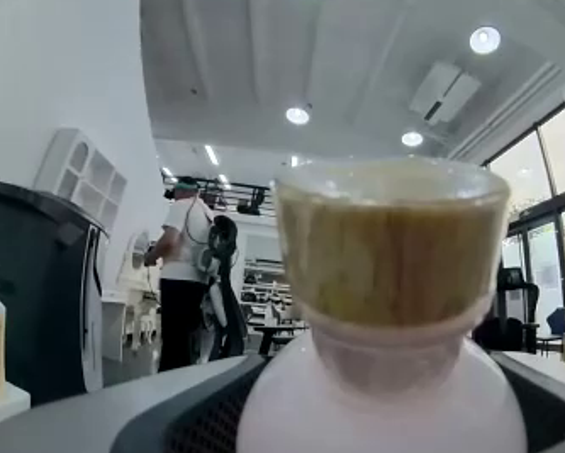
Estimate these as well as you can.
What is the distance between pixel column 253, row 50 and pixel column 374, row 268, measured point to point?
a. 4.51 m
b. 6.55 m
b.

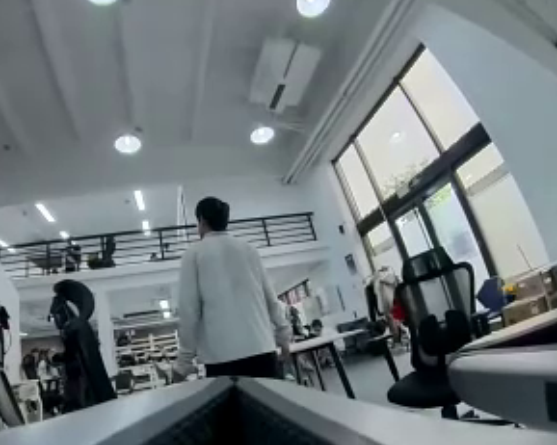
What is the distance between pixel column 139, row 20 and pixel column 392, row 395, measured point to point?
a. 4.02 m
b. 11.71 m
c. 5.74 m
d. 8.20 m
c.

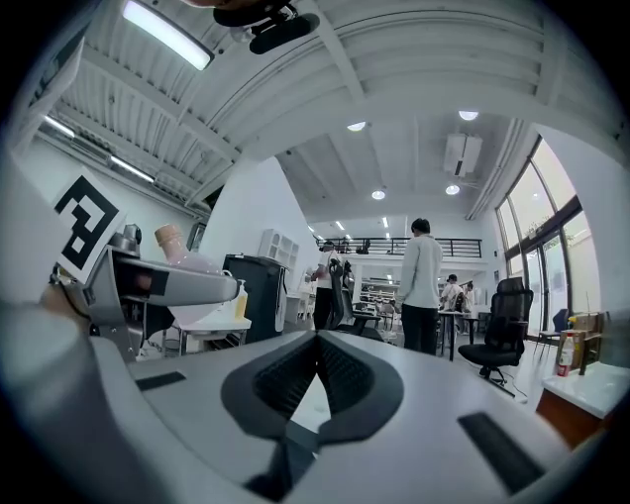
What is the distance between pixel column 297, row 262 and pixel column 449, row 199, measured point to point?
a. 6.59 m
b. 4.60 m
a.

